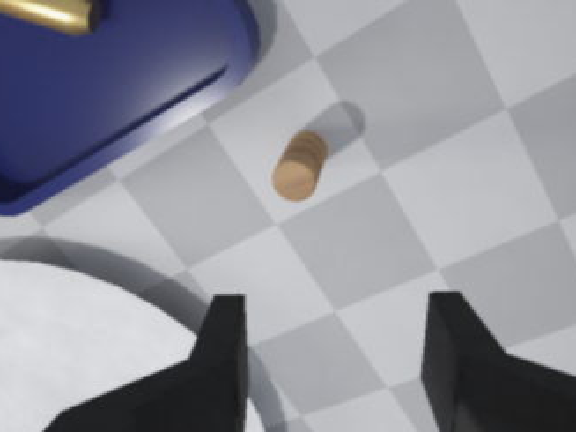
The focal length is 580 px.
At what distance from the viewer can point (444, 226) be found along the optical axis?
266mm

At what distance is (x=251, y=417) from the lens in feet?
1.047

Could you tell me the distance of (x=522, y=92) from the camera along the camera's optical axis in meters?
0.234

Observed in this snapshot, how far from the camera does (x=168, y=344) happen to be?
31.1cm

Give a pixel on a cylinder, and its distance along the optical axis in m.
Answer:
(300, 166), 0.226 m

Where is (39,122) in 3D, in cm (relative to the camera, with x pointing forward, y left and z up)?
(27.7, 11.8, 4.4)

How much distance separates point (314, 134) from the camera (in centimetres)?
25.4

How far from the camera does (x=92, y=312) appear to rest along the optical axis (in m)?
0.314

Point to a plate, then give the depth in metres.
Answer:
(16, 360), 0.353 metres

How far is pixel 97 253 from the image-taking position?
309 mm

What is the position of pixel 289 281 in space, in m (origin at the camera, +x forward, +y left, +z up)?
(0.295, -0.001, -0.034)

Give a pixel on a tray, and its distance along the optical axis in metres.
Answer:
(27, 76), 0.268 metres

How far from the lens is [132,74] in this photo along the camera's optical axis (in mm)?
258
